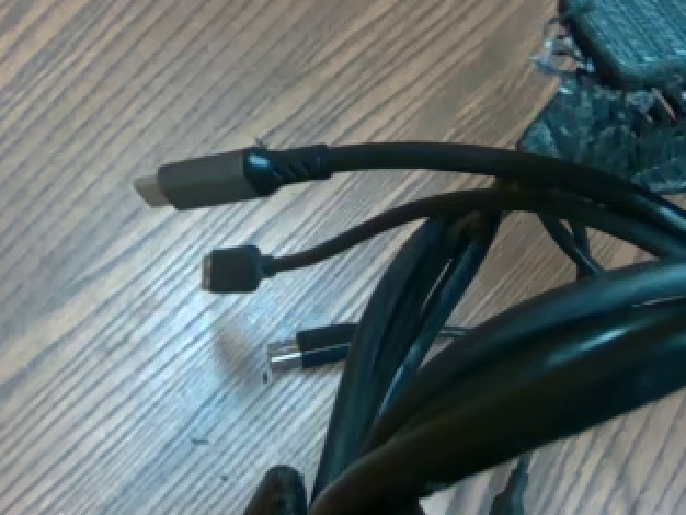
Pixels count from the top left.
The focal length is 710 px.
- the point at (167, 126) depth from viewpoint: 31.5 cm
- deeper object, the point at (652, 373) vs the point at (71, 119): The point at (71, 119)
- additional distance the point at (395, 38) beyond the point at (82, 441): 7.4 cm
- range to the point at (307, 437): 27.8 cm
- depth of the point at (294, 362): 28.7 cm
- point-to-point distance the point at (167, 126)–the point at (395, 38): 11.6 cm
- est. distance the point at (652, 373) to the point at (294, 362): 22.2 cm
